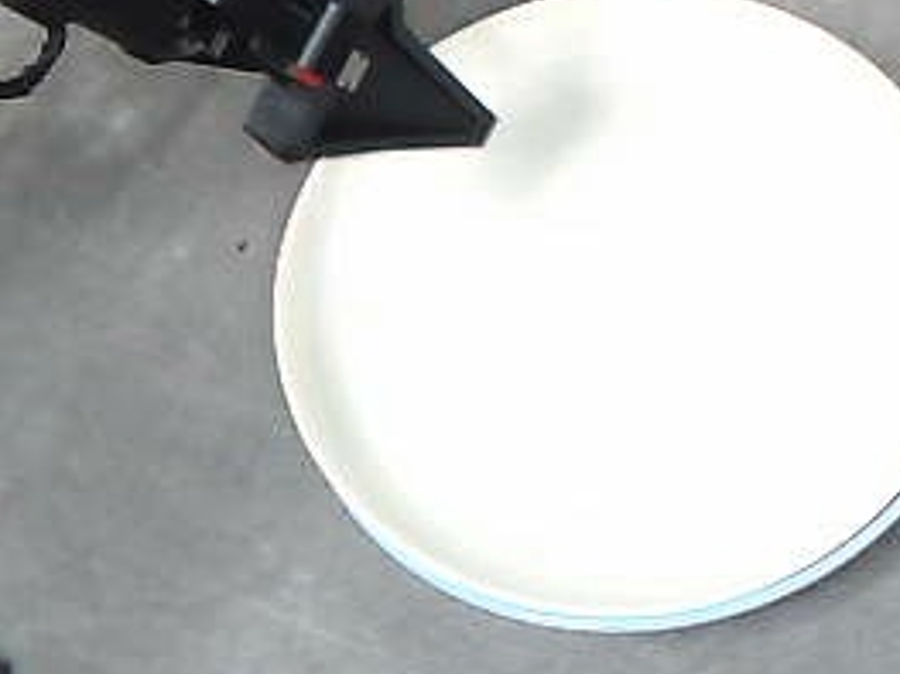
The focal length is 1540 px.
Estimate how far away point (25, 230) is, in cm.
53.1
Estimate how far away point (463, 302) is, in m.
0.47
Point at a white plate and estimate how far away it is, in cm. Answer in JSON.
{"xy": [621, 364], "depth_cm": 45.7}
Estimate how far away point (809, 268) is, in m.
0.46
